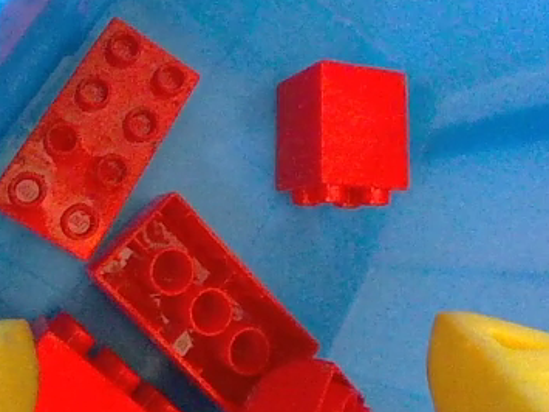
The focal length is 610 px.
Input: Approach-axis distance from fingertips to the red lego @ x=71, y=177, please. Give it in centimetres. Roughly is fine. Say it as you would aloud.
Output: seven centimetres
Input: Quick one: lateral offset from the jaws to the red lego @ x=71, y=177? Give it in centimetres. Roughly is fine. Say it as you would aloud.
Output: left by four centimetres
